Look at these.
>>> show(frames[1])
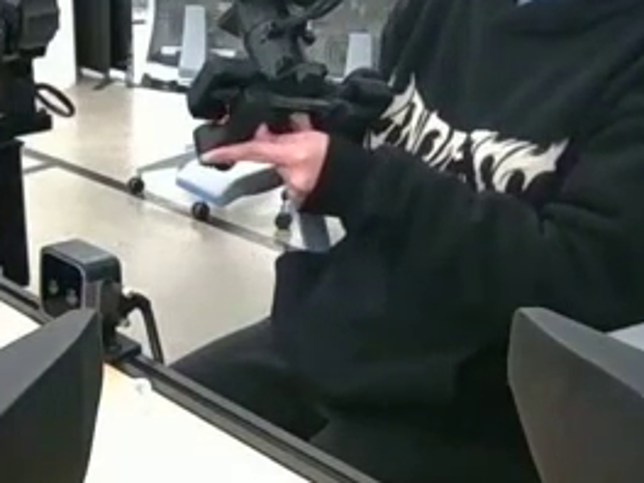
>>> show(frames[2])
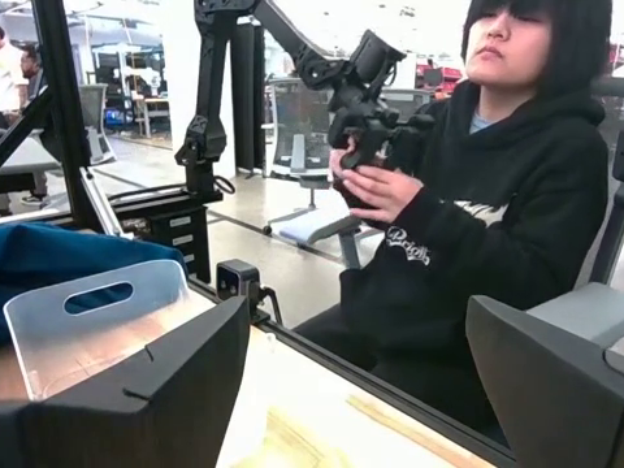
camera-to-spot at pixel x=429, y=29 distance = 3609 millimeters
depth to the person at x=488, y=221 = 551 millimeters
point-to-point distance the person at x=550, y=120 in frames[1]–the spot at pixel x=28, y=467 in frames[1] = 543 millimeters
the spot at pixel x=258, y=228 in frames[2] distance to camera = 3392 millimeters
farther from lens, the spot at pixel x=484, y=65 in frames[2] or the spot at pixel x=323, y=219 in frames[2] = The spot at pixel x=323, y=219 in frames[2]
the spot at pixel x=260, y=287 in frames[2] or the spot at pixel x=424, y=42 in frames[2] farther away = The spot at pixel x=424, y=42 in frames[2]
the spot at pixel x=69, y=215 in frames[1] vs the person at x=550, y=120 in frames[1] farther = The spot at pixel x=69, y=215 in frames[1]
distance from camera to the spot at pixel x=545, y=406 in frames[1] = 100 millimeters
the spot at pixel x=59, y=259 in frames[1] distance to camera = 450 millimeters
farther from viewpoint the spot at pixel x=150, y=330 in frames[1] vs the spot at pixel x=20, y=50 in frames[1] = The spot at pixel x=20, y=50 in frames[1]
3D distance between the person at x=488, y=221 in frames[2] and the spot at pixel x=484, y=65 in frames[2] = 208 millimeters
